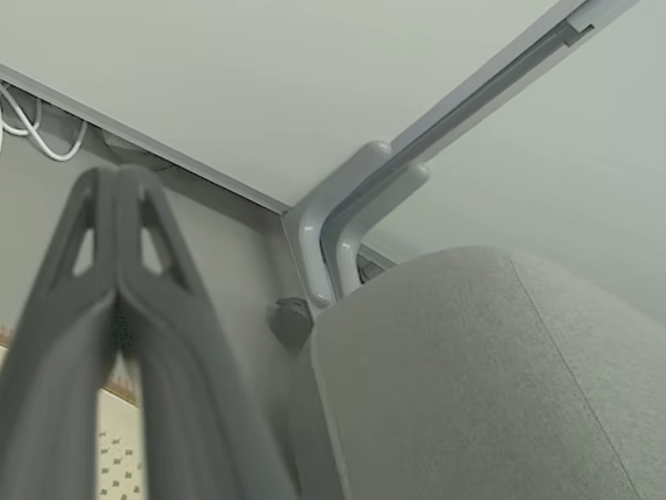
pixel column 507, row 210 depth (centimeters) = 110.4
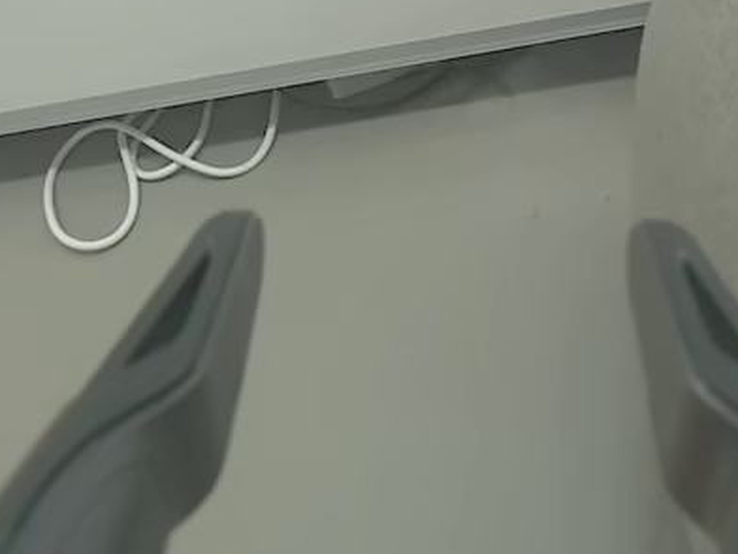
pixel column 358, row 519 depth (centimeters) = 52.7
